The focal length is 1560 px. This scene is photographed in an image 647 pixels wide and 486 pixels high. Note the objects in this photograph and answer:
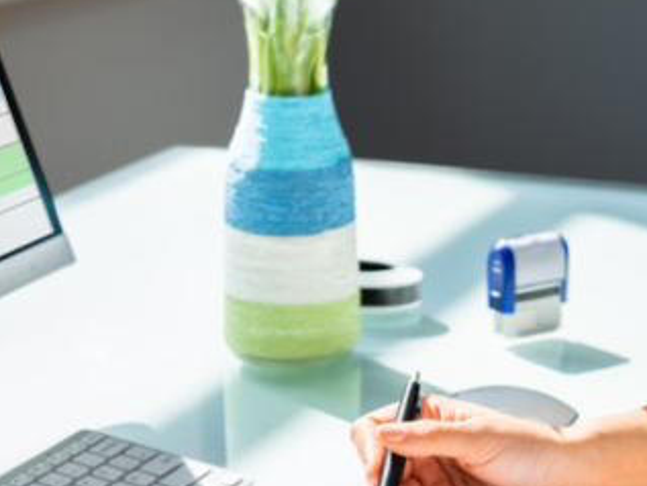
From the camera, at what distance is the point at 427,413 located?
105 centimetres

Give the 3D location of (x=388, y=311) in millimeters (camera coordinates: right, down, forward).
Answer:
(57, 59, 1364)

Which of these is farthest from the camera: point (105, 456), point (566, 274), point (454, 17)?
point (454, 17)

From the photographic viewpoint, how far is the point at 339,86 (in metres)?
3.26

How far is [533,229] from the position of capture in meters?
1.56

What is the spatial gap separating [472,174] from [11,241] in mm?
772

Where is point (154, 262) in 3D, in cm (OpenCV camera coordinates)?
(-16, 2, 149)

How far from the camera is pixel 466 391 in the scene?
116 centimetres

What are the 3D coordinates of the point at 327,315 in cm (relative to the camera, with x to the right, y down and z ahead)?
(0, 6, 123)

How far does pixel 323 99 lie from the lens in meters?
1.21

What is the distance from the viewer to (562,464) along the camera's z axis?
3.27ft

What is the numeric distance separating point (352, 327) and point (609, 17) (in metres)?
1.82

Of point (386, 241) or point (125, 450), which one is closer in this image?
point (125, 450)

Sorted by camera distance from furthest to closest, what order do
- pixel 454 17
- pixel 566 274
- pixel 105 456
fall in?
pixel 454 17 > pixel 566 274 > pixel 105 456

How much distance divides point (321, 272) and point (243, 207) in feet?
0.26

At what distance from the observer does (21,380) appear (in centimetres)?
123

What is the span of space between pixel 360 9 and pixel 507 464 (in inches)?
88.9

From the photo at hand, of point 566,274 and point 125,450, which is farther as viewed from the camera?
point 566,274

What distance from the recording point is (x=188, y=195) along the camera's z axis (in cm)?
170

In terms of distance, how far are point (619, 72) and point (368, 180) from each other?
1.34 meters

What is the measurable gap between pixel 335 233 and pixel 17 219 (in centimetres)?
25

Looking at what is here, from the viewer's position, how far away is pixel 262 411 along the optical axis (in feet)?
3.84
